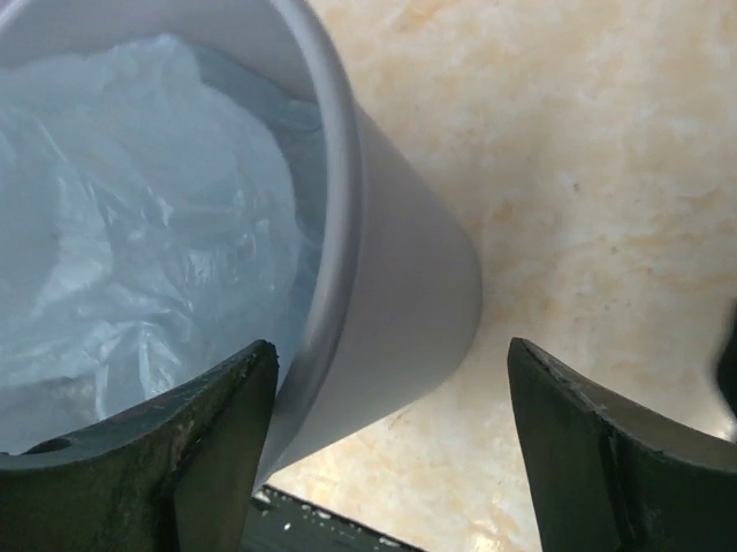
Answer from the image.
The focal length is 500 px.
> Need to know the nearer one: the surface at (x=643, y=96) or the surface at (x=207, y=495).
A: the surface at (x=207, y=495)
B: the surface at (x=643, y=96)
A
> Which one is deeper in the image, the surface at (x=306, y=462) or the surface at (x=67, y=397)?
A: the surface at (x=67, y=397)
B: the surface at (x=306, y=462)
B
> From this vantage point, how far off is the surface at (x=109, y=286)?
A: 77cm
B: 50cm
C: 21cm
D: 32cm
C
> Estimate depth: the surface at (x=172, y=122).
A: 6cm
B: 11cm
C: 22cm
C
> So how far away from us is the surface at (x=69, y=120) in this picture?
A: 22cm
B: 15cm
A
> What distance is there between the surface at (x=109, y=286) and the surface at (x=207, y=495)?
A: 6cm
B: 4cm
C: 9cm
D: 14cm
D
